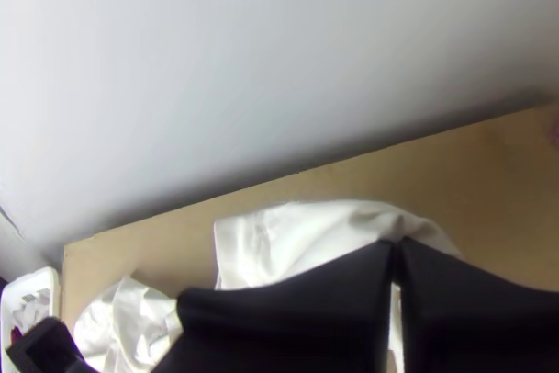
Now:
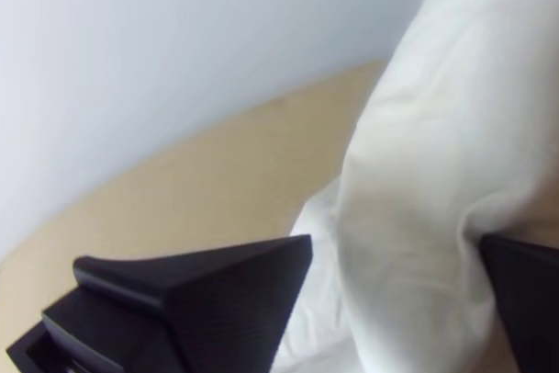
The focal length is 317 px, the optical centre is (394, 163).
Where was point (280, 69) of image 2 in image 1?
[326, 126]
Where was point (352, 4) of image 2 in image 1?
[386, 86]
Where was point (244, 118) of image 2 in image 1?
[307, 178]
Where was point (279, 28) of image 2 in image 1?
[331, 99]
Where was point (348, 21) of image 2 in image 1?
[381, 97]
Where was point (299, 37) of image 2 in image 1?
[344, 106]
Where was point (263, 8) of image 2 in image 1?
[321, 86]
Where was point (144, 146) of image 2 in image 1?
[213, 166]
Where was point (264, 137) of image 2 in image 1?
[325, 200]
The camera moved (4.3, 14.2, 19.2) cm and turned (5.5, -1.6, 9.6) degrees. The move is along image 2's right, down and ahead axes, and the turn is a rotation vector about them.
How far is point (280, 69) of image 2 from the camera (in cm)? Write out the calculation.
Match in image 1: (326, 126)
Lens distortion: too large to triangulate
Estimated depth ≈ 41.8 cm
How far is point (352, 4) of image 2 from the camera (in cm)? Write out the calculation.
Match in image 1: (386, 86)
Lens distortion: too large to triangulate
Estimated depth ≈ 41.2 cm
